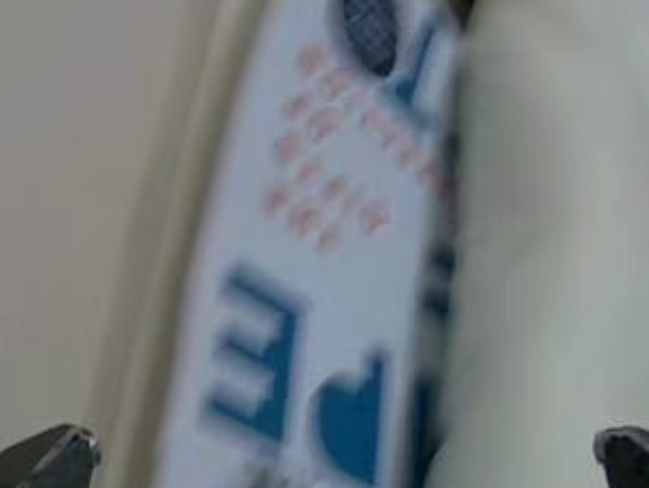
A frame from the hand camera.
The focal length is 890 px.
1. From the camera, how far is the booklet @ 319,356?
Maybe 8.7 inches.
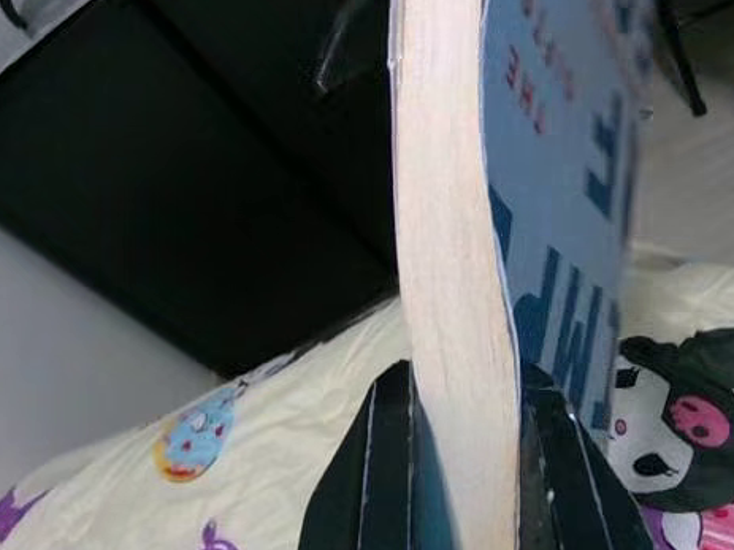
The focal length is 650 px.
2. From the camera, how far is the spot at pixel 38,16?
Maybe 48.4 inches.
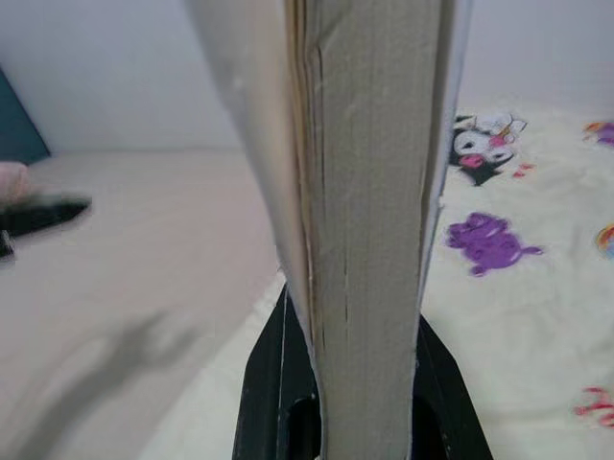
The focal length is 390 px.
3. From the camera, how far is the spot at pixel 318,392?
Maybe 2.6 inches.
